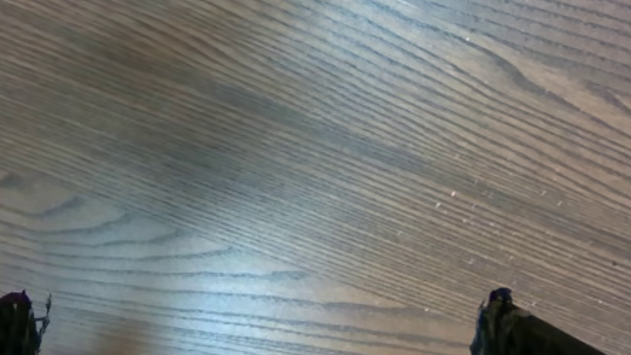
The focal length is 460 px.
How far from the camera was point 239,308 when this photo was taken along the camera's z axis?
0.960 ft

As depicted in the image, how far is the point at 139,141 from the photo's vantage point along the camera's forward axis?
24.8cm

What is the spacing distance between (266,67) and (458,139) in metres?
0.12

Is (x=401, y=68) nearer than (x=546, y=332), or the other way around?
(x=546, y=332)

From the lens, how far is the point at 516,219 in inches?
11.48

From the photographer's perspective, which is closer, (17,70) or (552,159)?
(17,70)

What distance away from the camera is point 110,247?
26.8 centimetres

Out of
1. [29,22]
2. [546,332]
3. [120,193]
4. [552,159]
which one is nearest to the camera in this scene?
[546,332]

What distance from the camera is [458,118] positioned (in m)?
0.27

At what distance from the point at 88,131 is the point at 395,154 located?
0.565ft

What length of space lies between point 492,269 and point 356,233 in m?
0.09

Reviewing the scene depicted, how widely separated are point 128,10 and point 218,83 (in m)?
0.06

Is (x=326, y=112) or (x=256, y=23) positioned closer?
(x=256, y=23)

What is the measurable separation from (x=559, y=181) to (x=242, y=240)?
18.9cm

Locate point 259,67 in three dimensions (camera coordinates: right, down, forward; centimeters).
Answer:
(-3.0, -5.9, 24.2)

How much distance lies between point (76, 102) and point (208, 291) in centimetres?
13.7

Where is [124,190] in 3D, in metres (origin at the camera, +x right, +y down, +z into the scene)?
(-0.110, 0.008, 0.256)

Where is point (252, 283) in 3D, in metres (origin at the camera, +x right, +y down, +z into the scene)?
(-0.040, 0.066, 0.287)

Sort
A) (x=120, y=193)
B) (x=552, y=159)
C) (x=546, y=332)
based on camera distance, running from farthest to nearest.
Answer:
(x=552, y=159)
(x=120, y=193)
(x=546, y=332)

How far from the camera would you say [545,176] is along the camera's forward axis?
284 mm

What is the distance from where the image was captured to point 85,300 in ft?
0.91

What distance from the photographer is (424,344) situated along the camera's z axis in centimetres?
31.7

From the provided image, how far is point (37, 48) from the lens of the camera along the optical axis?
22.4 centimetres
